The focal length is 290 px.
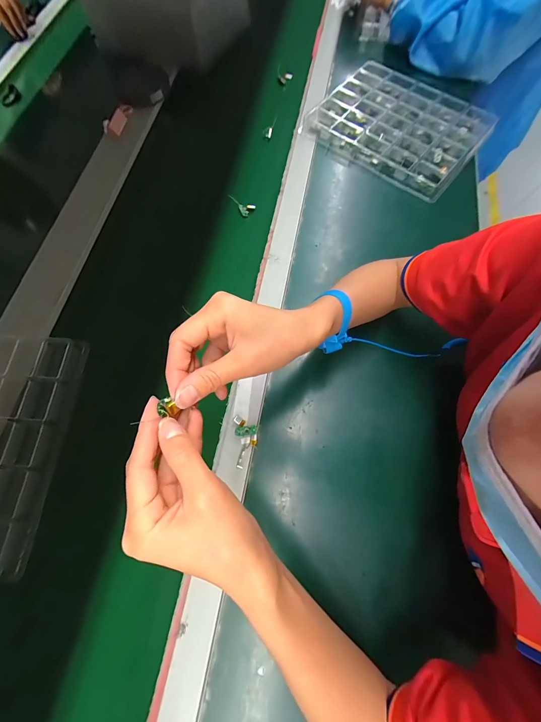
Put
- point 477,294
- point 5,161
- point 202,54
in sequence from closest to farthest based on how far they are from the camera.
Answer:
point 477,294 → point 202,54 → point 5,161

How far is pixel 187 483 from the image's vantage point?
180mm

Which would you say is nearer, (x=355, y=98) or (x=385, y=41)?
(x=355, y=98)

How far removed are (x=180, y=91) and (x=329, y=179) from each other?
0.431 m

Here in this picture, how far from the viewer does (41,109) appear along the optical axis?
2.694ft

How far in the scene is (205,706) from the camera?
0.290 metres

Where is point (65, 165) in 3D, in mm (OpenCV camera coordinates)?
(-673, -643, 953)

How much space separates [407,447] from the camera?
393mm

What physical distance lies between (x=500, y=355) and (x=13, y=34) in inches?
47.06

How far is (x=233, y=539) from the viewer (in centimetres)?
17.4

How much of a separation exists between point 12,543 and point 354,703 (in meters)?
0.390

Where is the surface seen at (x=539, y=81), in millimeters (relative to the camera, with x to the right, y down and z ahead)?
(584, -607, 630)

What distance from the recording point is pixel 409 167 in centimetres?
51.3

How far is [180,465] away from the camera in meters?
0.181

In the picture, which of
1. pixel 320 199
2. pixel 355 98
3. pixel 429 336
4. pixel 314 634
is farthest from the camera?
pixel 355 98

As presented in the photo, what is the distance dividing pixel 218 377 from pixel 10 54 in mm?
1009

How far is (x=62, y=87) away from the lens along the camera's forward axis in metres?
0.783

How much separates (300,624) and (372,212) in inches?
22.05

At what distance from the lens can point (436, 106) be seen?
55.9cm

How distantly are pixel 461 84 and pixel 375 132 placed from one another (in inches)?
9.91

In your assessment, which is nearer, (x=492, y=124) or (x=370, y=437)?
(x=370, y=437)

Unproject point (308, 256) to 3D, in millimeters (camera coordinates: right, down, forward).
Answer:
(62, -173, 481)

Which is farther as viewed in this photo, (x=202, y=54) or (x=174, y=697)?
(x=202, y=54)
